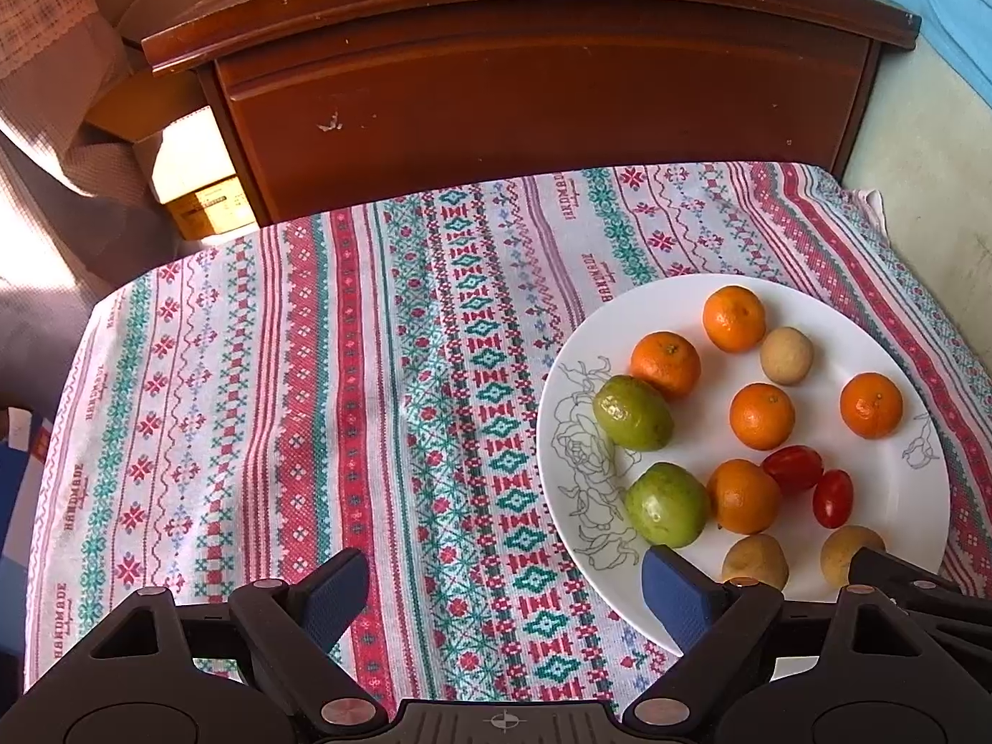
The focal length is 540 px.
* **the green fruit at (x=631, y=409) width, estimated:** 0.036 metres.
* **range the green fruit at (x=631, y=409) to the plate at (x=901, y=470):** 0.143 metres.
* **camera range to the green fruit at (x=631, y=409):** 0.210 metres.
